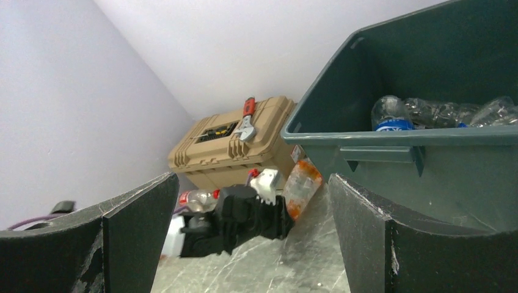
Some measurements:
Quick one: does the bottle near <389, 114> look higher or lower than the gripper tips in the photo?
Higher
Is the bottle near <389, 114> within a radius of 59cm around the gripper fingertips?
Yes
